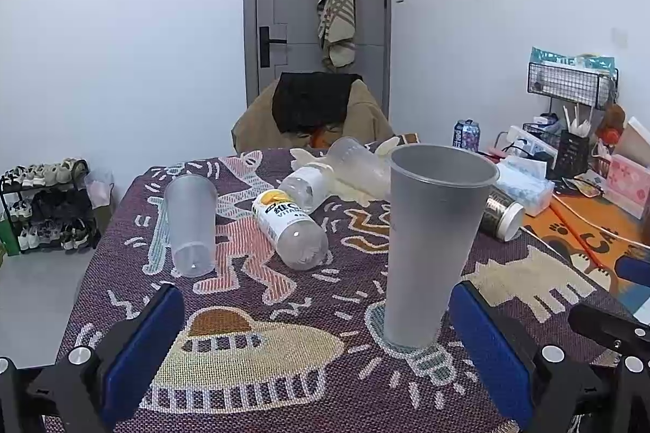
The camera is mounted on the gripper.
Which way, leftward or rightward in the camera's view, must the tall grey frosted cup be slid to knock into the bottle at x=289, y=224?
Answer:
leftward
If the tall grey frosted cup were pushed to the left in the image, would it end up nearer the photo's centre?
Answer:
yes
